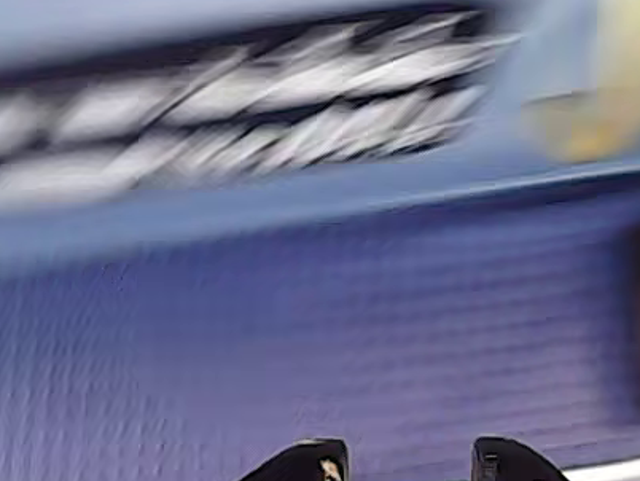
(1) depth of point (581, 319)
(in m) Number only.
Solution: 0.357
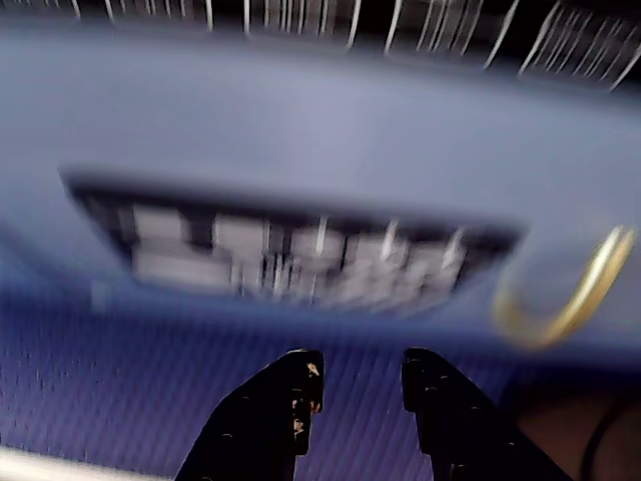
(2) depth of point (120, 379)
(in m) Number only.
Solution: 0.350
